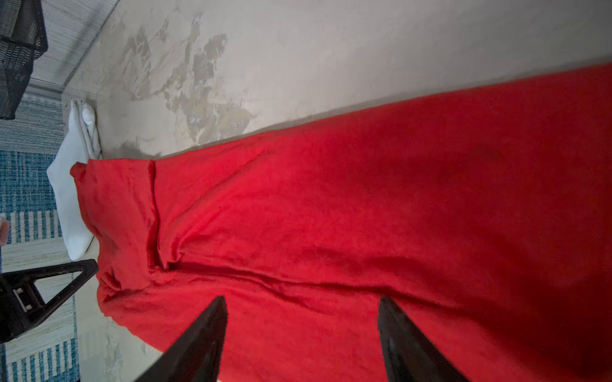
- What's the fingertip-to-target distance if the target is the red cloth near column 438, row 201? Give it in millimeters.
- Roughly 93 mm.
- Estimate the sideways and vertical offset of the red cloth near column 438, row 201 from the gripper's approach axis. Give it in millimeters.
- 78 mm right, 27 mm up.
